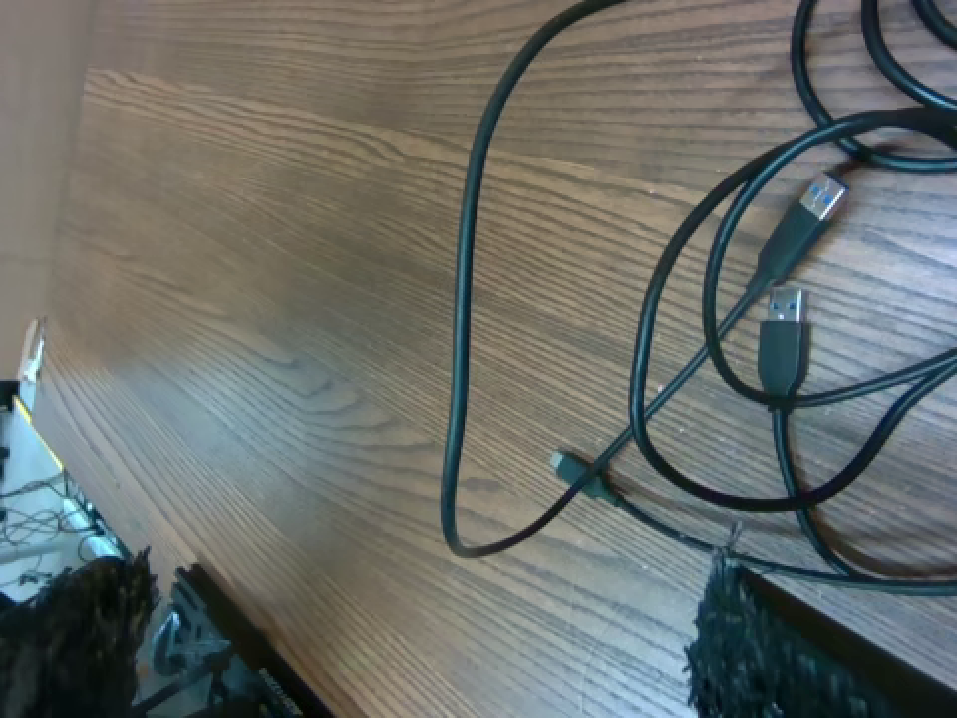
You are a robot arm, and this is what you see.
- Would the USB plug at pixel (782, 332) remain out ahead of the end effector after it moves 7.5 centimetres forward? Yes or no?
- yes
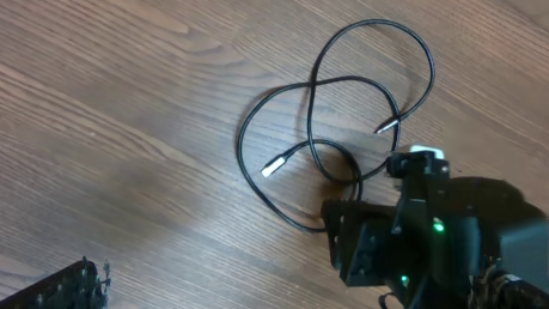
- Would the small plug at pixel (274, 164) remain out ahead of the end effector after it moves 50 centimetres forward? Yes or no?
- no
